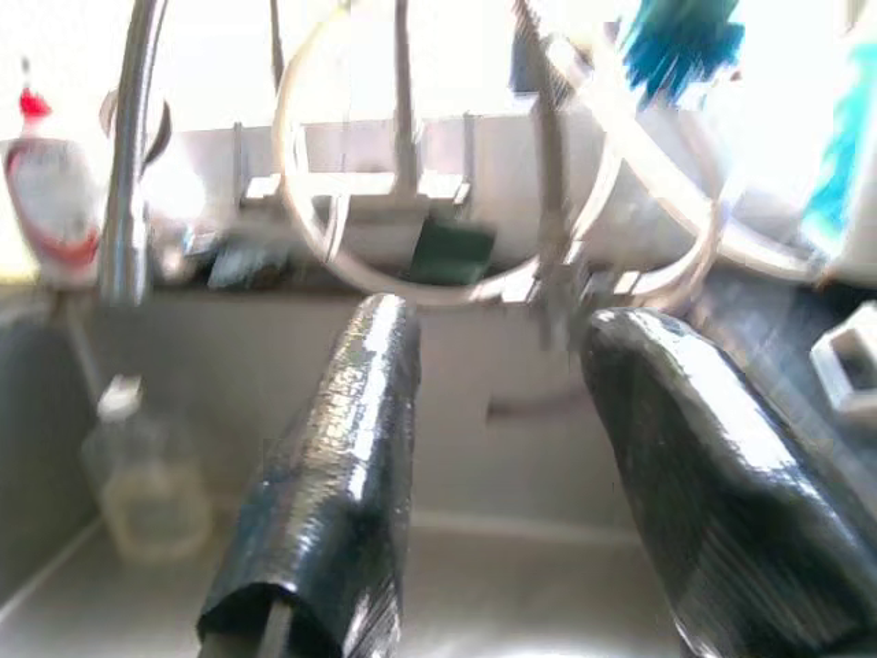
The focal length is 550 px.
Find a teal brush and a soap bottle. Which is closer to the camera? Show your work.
Teal brush: at (680, 41), depth ≈ 25.4 cm
Soap bottle: at (141, 465), depth ≈ 46.6 cm
Comparison: 25.4 < 46.6
Answer: teal brush
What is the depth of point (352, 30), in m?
0.40
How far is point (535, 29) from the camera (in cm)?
26.8
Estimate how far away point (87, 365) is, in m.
0.52
